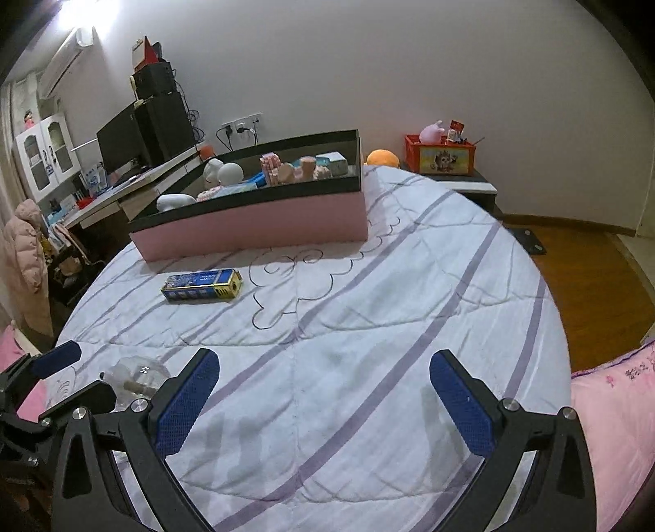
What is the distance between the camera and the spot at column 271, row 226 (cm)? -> About 22.2 cm
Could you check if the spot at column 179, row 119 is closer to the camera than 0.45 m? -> No
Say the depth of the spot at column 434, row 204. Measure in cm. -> About 23.9 cm
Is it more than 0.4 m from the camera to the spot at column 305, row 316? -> No
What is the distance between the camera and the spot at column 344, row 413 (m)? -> About 0.113 m
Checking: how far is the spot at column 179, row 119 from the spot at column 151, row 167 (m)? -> About 0.305 m
